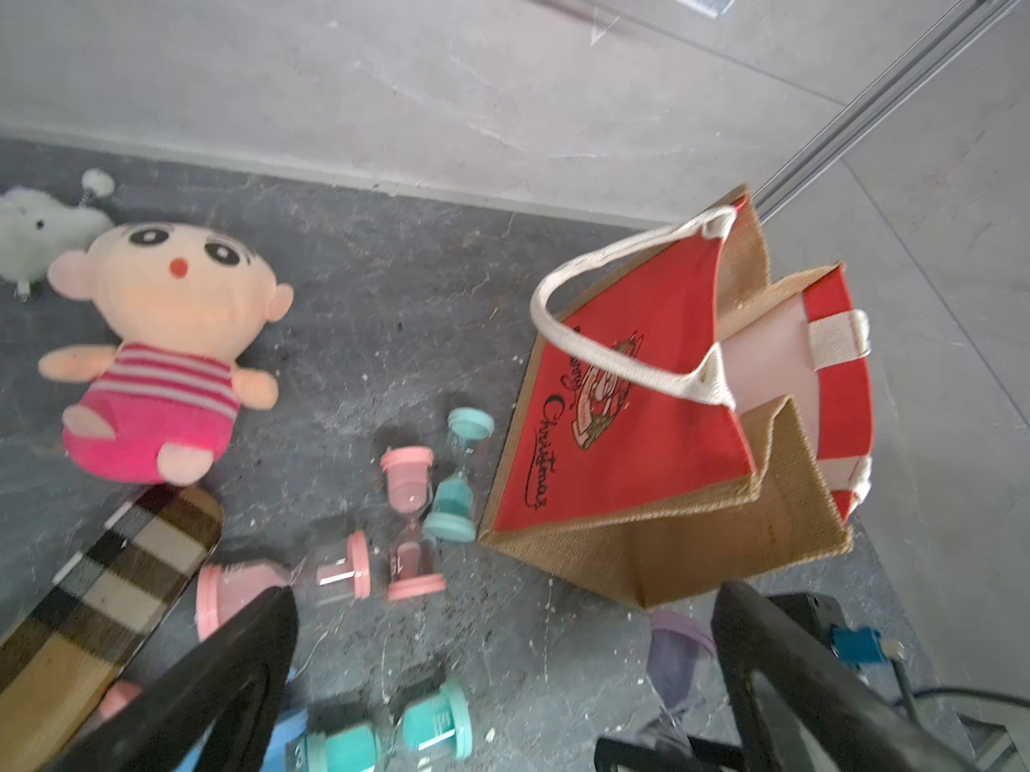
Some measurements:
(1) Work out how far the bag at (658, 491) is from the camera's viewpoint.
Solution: around 9.9 inches
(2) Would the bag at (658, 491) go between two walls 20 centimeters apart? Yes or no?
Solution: no
